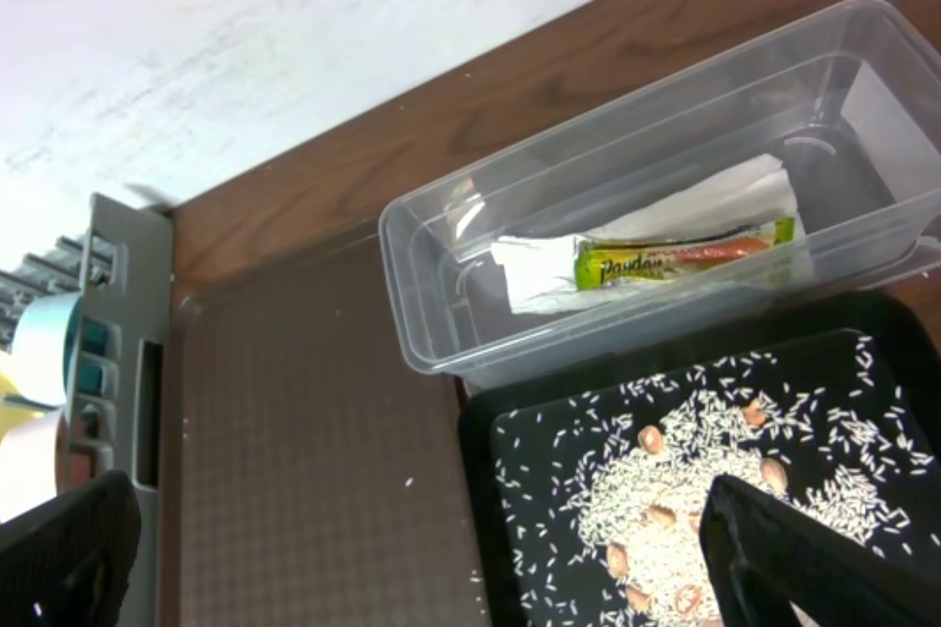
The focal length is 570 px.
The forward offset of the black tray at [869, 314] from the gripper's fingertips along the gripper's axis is 9.3 inches.
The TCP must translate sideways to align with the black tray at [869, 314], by 10.6 inches to the right.
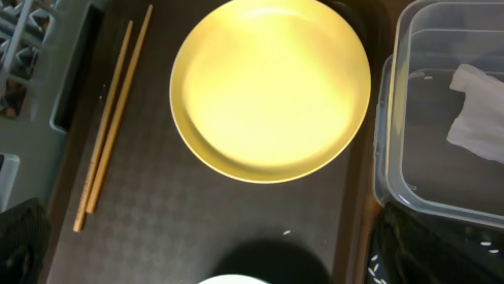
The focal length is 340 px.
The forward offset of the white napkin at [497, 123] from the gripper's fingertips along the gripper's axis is 6.0 inches.
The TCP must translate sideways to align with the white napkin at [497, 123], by 8.5 inches to the right.
